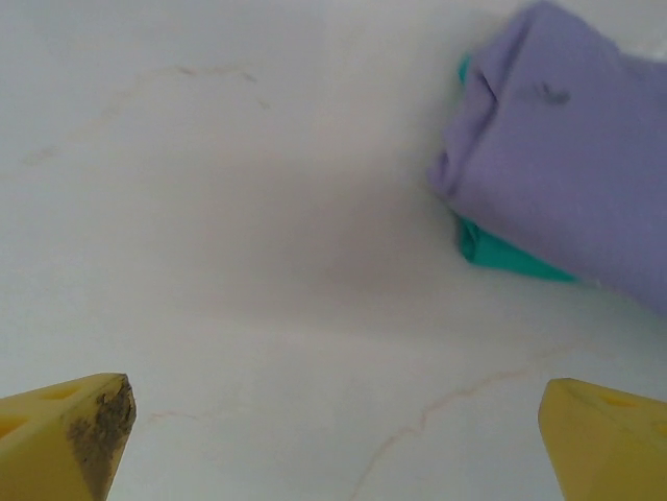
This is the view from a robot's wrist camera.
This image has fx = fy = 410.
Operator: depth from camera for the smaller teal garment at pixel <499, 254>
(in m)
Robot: 0.220 m
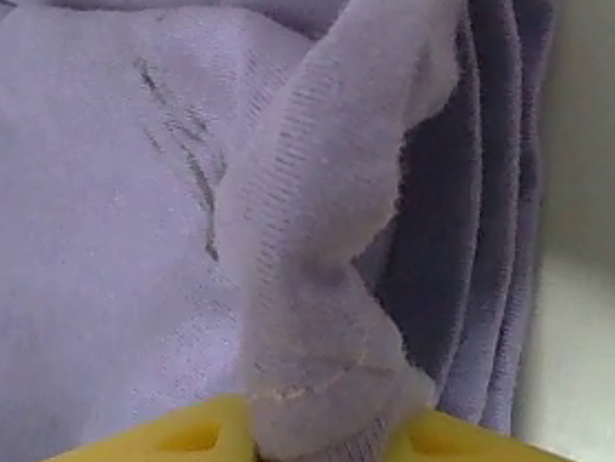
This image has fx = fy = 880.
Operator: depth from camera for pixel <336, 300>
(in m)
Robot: 0.080 m
